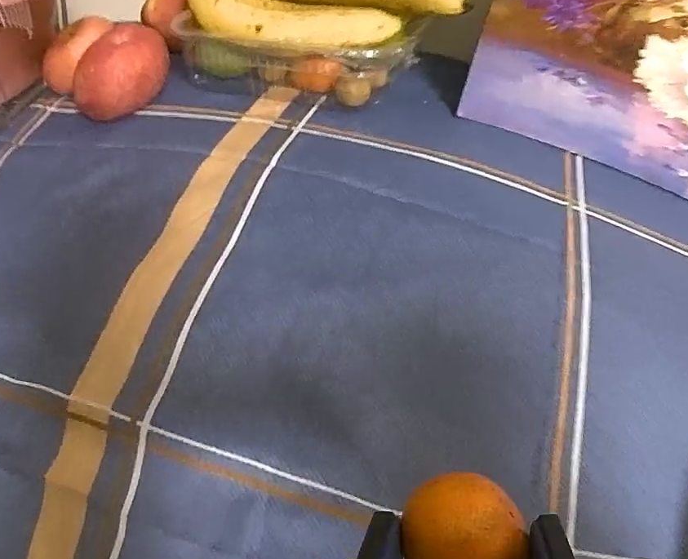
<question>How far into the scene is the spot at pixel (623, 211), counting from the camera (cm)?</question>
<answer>roughly 31.6 cm</answer>
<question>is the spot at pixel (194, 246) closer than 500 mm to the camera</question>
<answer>yes</answer>
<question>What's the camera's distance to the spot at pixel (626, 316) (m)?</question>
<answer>roughly 0.258 m</answer>
